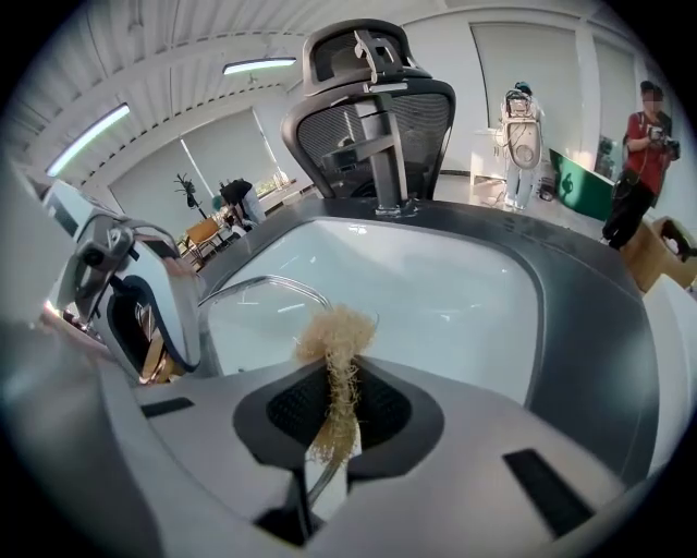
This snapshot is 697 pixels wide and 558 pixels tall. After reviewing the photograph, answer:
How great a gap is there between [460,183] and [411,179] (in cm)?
260.5

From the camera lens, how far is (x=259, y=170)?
3.25 metres

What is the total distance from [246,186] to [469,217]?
10.597ft

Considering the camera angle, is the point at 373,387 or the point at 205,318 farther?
the point at 205,318

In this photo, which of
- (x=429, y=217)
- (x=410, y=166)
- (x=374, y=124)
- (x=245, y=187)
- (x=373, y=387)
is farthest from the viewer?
(x=245, y=187)

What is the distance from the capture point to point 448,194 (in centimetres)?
202.9

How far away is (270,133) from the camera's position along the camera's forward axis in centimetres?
295.8

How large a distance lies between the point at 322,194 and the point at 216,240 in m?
3.51

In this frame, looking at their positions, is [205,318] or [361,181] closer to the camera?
[205,318]

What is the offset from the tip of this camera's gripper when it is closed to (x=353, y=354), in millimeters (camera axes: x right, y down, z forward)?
(11, -6, -16)

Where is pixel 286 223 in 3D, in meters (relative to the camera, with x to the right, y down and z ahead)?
(-0.153, -0.133, 0.403)

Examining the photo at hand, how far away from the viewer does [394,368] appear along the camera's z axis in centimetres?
8.6

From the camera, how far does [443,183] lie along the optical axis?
7.537ft

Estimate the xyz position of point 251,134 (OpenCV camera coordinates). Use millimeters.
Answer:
(-2210, -3278, 2805)

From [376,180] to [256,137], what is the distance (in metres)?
4.62

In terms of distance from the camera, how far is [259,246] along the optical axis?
348 millimetres

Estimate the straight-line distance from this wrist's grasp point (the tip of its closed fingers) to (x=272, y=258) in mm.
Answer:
288

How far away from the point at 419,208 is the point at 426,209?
12 millimetres

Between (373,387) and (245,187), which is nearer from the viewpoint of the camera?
(373,387)

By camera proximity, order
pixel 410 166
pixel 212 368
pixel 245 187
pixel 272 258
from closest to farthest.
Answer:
pixel 212 368 → pixel 272 258 → pixel 410 166 → pixel 245 187

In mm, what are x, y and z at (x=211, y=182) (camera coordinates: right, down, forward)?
(-2931, -2028, 2713)

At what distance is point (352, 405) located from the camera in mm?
86

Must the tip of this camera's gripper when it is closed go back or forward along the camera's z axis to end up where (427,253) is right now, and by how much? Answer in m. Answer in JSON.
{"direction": "forward", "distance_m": 0.094}

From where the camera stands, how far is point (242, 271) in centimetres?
31.4

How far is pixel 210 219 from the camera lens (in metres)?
2.43

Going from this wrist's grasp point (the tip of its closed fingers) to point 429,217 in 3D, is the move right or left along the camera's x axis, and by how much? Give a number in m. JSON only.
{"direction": "right", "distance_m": 0.134}

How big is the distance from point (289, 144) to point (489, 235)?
0.45m
